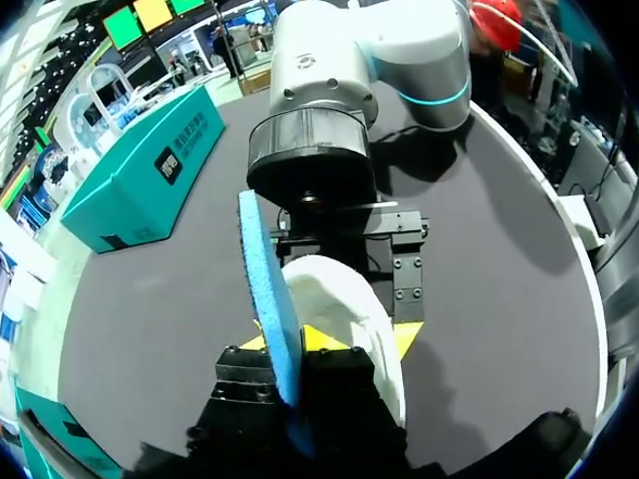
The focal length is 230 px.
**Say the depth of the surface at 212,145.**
45.7 centimetres

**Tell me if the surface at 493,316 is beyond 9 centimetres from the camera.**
yes

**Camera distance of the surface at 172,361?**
19.8 centimetres

